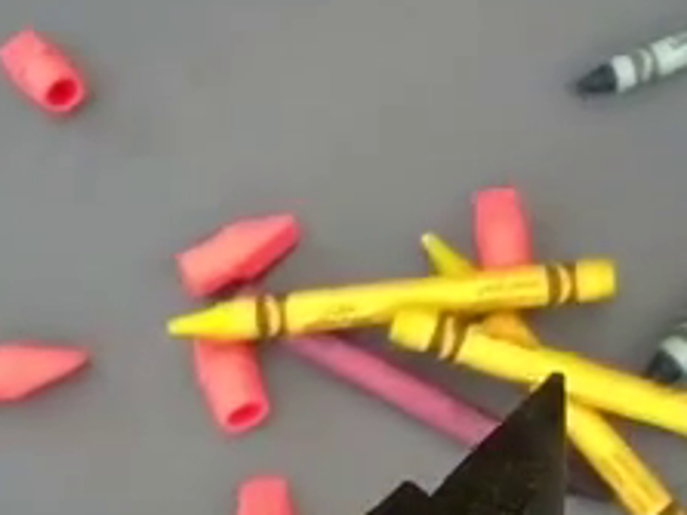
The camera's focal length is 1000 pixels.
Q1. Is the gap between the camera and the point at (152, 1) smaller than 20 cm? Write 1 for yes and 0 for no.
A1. 0

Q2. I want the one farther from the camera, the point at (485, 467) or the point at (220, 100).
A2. point at (220, 100)

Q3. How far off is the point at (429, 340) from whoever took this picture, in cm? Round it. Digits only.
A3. 20

